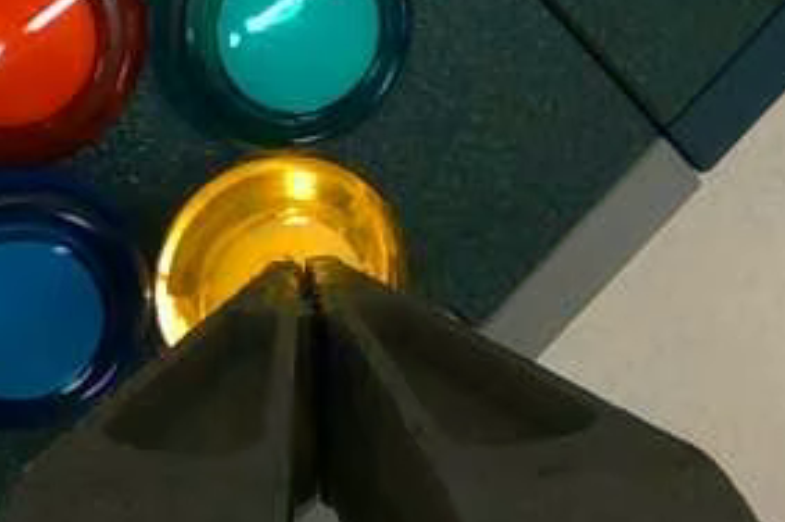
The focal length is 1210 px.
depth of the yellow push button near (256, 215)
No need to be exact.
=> about 15 cm
